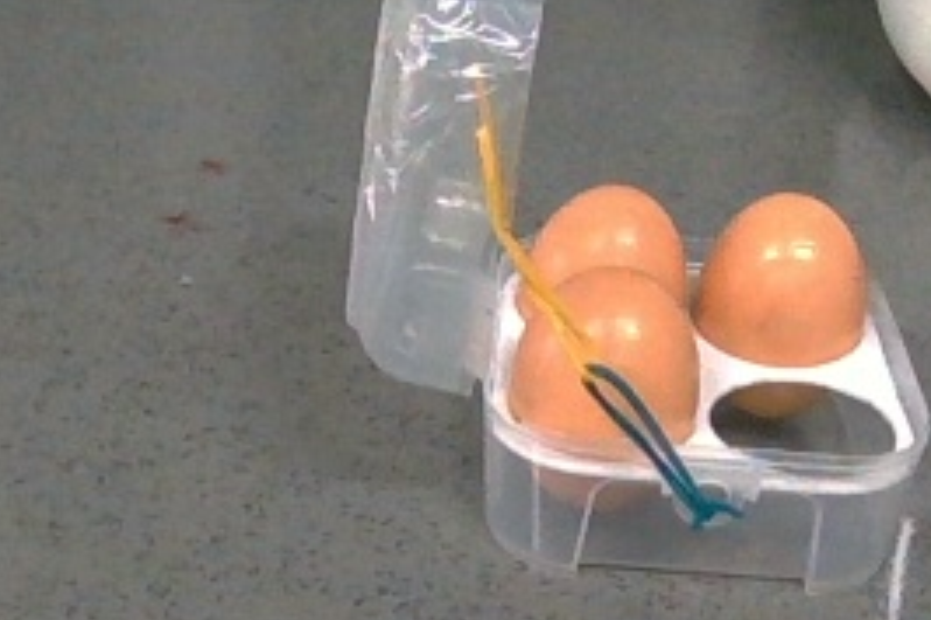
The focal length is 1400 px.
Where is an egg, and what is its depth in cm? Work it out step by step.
Location: (603, 225)
Edges: (547, 227), (685, 249)
Span in pixels = √((685 - 547)² + (249 - 227)²) = 140 px
Physical span ≈ 3.4 cm
Depth = focal length × physical span / span in pixels = 1400 × 3.4 / 140 = 34.0 cm
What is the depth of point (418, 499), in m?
0.334
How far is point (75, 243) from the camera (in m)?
0.439
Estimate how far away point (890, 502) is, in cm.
30.7
